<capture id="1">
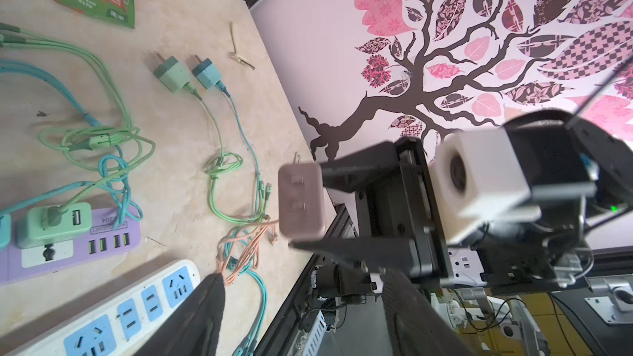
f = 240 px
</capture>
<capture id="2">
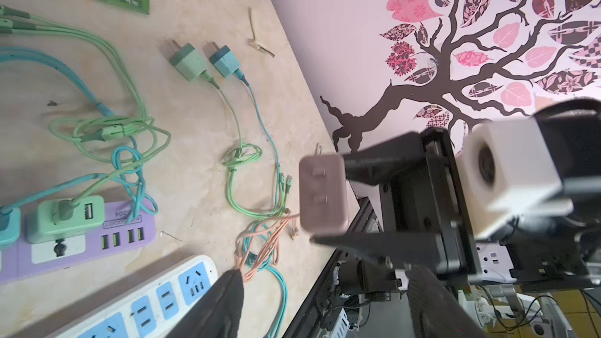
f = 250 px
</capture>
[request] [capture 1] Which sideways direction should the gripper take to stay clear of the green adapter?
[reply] right
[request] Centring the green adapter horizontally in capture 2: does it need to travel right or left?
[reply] right
